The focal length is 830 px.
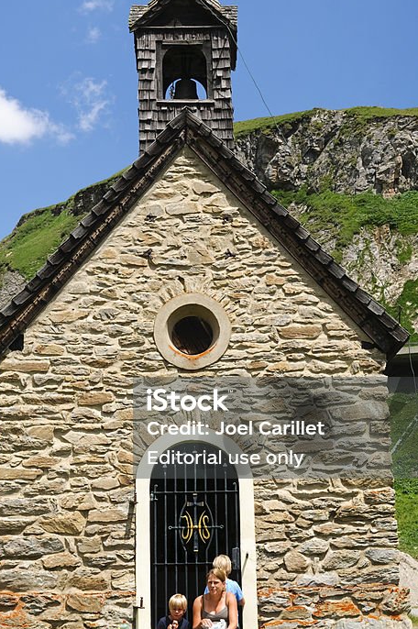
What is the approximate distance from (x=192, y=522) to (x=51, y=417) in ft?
7.23

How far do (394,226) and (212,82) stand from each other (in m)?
61.3

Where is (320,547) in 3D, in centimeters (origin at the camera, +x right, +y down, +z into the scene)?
(136, 284, 1027)

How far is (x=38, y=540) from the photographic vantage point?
1020 cm

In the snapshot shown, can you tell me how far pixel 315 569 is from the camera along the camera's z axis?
33.5 ft

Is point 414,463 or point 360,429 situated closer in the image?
point 360,429

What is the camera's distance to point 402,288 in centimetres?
6699

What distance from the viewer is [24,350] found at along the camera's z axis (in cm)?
1081

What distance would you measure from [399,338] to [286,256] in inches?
72.9

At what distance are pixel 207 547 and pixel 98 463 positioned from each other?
172cm

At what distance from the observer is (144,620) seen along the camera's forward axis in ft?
32.9

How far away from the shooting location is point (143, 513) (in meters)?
10.3

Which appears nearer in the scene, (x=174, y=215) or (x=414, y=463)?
(x=174, y=215)

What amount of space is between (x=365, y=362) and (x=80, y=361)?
12.2 ft

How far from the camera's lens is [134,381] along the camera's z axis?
10.7 metres

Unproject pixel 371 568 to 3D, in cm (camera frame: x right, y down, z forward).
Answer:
(197, 307, 1021)

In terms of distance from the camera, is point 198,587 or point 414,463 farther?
point 414,463

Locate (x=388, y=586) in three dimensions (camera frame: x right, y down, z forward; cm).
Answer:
(215, 326, 1015)

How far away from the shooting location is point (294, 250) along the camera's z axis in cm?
1124

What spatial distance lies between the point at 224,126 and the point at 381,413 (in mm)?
5228

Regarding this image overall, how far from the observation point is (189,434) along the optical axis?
10.6 metres
